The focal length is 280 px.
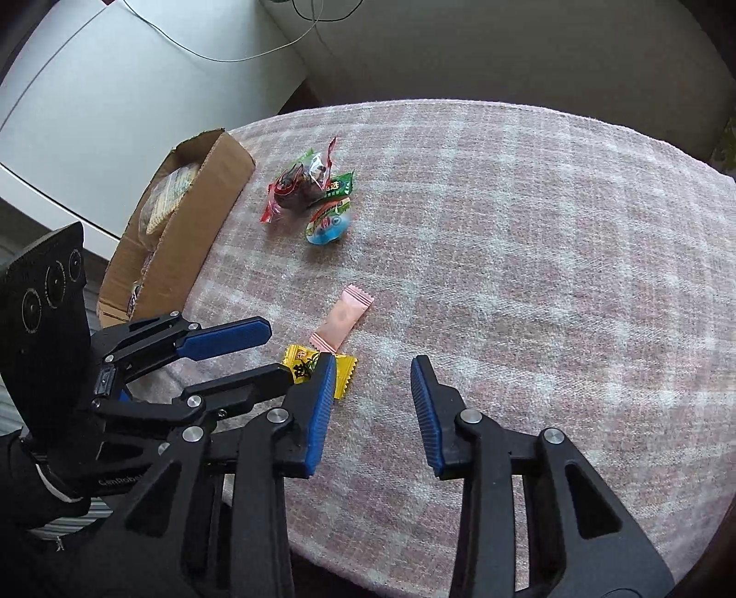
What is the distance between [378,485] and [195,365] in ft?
0.630

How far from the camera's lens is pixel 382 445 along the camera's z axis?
0.150 metres

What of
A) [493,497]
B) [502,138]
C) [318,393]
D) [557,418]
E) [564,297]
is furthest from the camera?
[502,138]

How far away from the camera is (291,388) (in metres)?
0.093

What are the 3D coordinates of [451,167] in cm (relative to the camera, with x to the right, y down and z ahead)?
(6.2, -9.4, 19.7)

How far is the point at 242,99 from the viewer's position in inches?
18.66

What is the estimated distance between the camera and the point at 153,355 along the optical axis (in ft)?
0.423

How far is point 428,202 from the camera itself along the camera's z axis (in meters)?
0.194

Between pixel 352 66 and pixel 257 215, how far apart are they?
0.558 m

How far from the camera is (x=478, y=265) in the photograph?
16.7cm

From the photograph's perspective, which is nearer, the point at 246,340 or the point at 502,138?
the point at 246,340

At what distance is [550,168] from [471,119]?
8.4cm

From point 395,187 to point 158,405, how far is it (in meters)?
0.208

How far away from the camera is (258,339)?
0.158 metres

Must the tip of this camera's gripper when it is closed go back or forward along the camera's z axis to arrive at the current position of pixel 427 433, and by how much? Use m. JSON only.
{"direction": "back", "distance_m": 0.049}

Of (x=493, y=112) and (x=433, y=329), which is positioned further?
(x=493, y=112)

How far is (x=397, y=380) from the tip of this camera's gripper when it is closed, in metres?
0.039

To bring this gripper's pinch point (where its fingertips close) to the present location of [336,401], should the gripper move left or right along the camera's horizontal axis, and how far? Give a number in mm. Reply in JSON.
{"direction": "left", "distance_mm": 22}

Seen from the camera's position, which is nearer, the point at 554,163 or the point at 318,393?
the point at 318,393

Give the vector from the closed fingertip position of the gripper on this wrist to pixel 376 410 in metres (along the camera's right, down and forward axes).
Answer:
(0.003, 0.034, 0.030)

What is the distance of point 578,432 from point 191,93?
699 millimetres

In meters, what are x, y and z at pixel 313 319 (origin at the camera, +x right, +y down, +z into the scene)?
(-0.040, 0.020, 0.196)

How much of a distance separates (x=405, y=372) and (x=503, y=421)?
0.065m

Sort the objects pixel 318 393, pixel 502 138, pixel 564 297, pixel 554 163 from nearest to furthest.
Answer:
1. pixel 318 393
2. pixel 564 297
3. pixel 554 163
4. pixel 502 138

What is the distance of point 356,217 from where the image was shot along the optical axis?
212mm

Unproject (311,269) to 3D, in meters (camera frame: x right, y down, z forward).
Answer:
(-0.044, -0.016, 0.211)

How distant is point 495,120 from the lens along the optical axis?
19.7 cm
